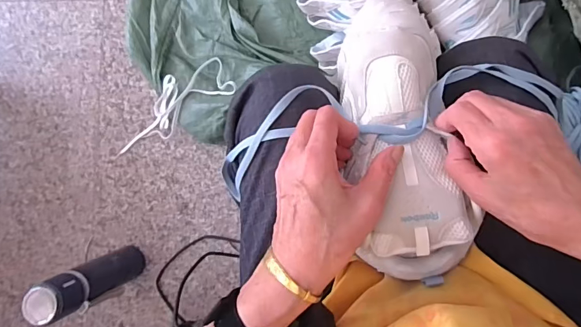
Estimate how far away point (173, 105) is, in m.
0.809
